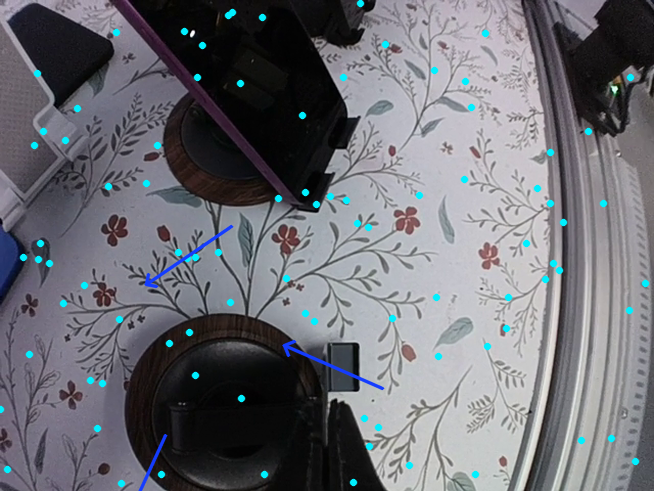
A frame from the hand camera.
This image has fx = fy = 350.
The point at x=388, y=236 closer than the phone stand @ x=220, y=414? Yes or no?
No
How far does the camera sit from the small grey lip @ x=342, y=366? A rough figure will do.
16cm
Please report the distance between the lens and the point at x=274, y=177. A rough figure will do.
16cm
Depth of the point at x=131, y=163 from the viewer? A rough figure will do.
18cm
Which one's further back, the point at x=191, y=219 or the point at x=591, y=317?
The point at x=591, y=317
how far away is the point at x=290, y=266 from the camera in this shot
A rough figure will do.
18cm
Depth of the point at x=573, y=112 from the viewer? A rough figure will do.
29cm
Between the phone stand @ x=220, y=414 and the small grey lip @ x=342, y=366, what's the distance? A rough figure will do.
6cm
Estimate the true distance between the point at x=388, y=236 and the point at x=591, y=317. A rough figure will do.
19cm
